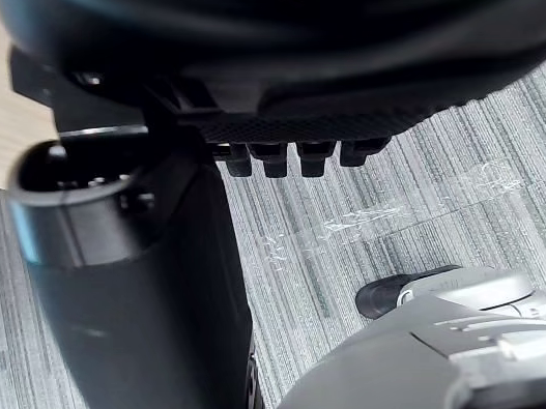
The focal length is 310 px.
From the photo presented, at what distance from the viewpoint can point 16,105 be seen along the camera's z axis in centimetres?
46.7

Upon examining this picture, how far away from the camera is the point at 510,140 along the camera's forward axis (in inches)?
21.82

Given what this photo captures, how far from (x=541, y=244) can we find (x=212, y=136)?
653 millimetres

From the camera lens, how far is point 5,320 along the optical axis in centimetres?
82.9

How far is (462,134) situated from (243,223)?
0.460 meters

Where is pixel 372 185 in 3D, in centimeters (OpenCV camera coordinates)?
(19.6, -3.6, 61.0)

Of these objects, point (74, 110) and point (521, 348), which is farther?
point (521, 348)

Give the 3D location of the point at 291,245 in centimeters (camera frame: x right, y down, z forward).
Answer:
(3.9, 8.7, 64.4)

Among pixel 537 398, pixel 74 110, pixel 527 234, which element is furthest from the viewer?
pixel 527 234

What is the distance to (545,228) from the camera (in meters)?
0.521

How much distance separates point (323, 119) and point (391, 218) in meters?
0.568

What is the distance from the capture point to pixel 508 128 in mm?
558

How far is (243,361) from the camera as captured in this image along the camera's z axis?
0.070 meters

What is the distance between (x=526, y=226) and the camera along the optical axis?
52.9 centimetres

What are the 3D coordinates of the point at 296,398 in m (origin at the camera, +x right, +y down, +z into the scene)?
(0.007, 0.059, 0.093)

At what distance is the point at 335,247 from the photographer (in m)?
0.617

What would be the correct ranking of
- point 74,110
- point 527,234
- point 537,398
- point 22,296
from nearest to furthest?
point 74,110
point 537,398
point 527,234
point 22,296

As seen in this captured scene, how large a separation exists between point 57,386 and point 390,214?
35.02 inches

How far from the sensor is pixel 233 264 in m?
0.069

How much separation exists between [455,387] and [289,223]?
569 millimetres

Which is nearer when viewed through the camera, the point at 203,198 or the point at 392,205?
the point at 203,198

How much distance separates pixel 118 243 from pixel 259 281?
0.630m

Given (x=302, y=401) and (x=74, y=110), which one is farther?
(x=302, y=401)
